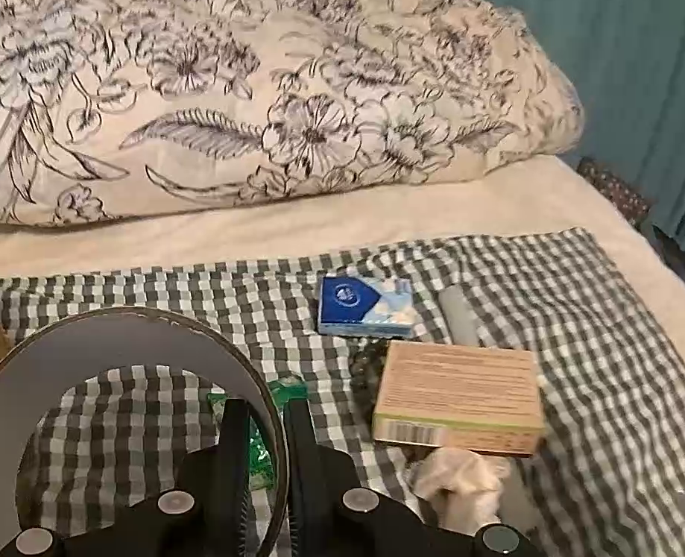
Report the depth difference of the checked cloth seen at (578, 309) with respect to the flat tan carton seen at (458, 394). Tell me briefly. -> By about 131mm.
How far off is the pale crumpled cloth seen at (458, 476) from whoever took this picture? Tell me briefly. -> Close to 240mm.
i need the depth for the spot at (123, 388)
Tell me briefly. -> It's 286mm away.
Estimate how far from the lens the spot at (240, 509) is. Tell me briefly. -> 76mm, roughly.
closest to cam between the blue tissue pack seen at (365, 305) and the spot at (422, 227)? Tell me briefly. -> The blue tissue pack seen at (365, 305), I think.
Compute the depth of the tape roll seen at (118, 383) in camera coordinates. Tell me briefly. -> Maybe 287mm.
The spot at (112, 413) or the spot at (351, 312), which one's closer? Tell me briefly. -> It's the spot at (112, 413).
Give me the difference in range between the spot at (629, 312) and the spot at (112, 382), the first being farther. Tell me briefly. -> Something like 118mm.
